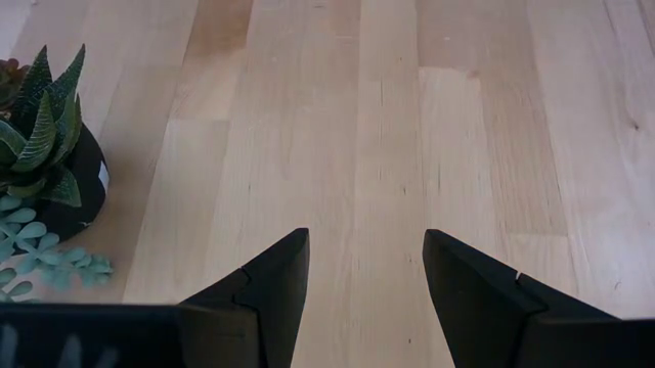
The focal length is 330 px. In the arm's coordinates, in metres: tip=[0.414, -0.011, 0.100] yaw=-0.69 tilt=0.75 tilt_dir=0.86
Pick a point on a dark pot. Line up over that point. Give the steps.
Dark pot: pixel (67, 220)
Spot straight below the gripper: (345, 283)
Error right in the picture ≈ -0.161 m
Error up in the picture ≈ 0.032 m
Picture right, in the arm's axes = (cos(yaw), sin(yaw)) = (cos(-0.69), sin(-0.69)) = (0.771, -0.637)
Picture up, in the arm's axes = (-sin(yaw), cos(yaw)) = (0.637, 0.771)
Move = error right × picture right + error up × picture up = -0.161 × (0.771, -0.637) + 0.032 × (0.637, 0.771) = (-0.104, 0.127) m
Goal = tip + move = (0.414, -0.011) + (-0.104, 0.127) = (0.310, 0.116) m
Distance to move = √((-0.104)² + 0.127²) = 0.164 m
Already lined up (within 0.02 m)? 0.164 ≥ 0.02, so no
